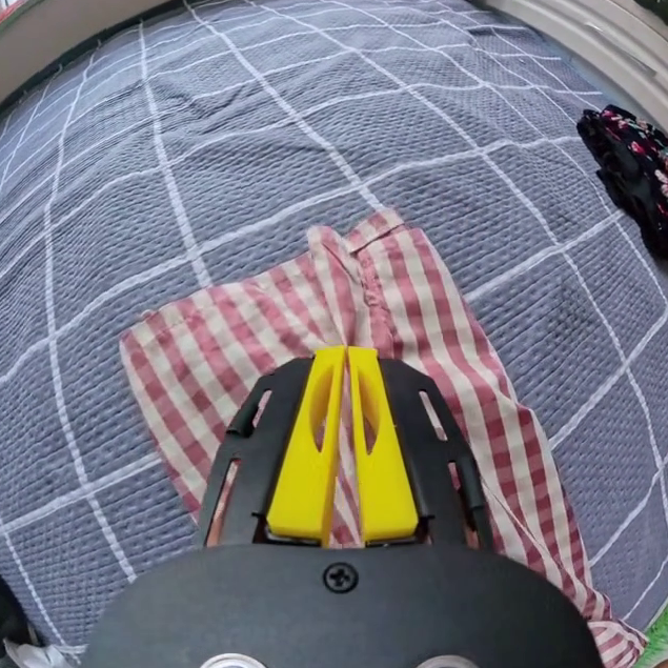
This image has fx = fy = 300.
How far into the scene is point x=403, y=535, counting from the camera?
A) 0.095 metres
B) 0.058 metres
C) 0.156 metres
B
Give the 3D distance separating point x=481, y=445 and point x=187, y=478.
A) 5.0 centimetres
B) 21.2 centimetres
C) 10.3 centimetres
B
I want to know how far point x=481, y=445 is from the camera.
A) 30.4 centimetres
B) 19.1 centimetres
B
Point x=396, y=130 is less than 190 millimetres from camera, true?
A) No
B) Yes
A
